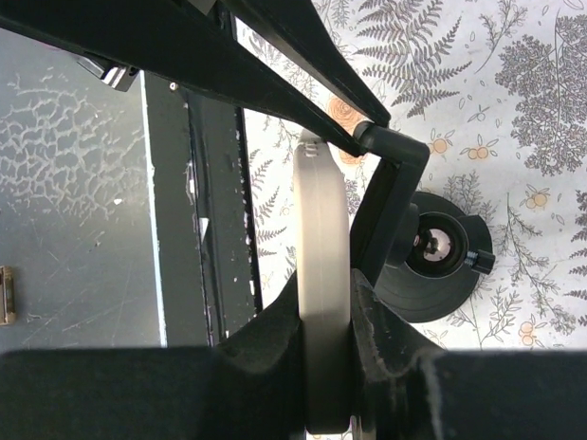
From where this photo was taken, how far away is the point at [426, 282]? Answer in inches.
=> It's roughly 13.3 in from the lens.
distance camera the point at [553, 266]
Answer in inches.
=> About 12.2 in.
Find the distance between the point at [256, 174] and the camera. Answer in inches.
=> 17.2 in or so.
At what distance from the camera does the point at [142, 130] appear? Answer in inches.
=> It's 20.0 in away.
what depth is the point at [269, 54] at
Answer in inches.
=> Close to 17.3 in.
